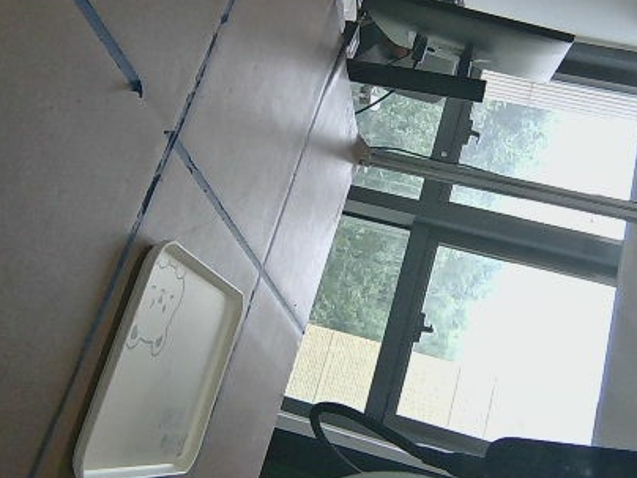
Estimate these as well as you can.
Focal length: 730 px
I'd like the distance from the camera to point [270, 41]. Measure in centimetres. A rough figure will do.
Maybe 85 cm.

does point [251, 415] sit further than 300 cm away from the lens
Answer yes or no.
No

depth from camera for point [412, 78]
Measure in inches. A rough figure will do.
52 in or so.

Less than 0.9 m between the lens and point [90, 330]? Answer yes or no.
Yes

